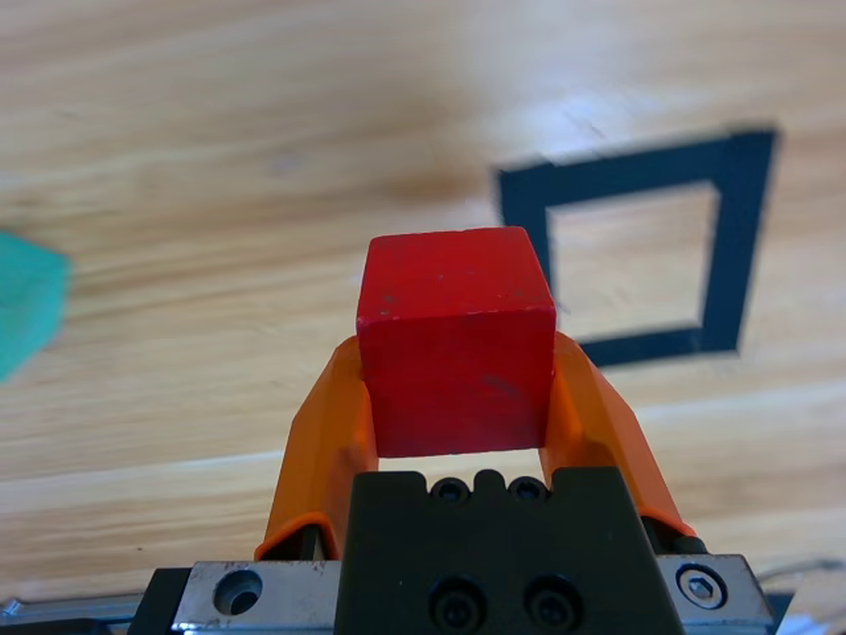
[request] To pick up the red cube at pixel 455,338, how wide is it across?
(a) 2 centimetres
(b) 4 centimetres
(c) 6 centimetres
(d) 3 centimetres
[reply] b
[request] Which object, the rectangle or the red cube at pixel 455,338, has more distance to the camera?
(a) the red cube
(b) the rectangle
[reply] b
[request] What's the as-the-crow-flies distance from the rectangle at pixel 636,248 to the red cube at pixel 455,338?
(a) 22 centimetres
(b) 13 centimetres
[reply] b
